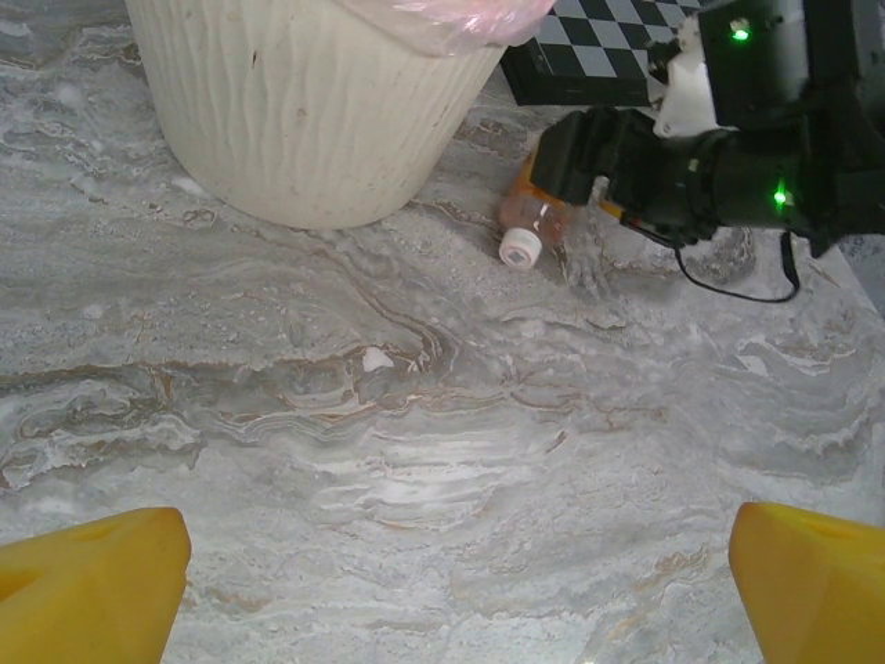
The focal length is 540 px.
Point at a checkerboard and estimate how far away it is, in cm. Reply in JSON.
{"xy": [585, 61], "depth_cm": 53.7}
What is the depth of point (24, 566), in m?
0.070
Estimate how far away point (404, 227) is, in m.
0.435
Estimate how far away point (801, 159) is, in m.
0.267
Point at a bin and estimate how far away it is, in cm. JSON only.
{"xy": [302, 114], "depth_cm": 29.0}
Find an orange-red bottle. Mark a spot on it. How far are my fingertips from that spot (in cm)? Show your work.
Where the fingertips would meet: pixel (456, 537), depth ≈ 9.3 cm
Orange-red bottle: pixel (533, 217), depth ≈ 42.1 cm
Forward = object depth − fingertip depth = 42.1 − 9.3 = 32.8 cm
Right of the fingertips ≈ 6.4 cm
Down from the fingertips ≈ -12.4 cm
Straight-line distance = √(forward² + right² + down²) = √(32.8² + 6.4² + (-12.4)²) = 35.6 cm
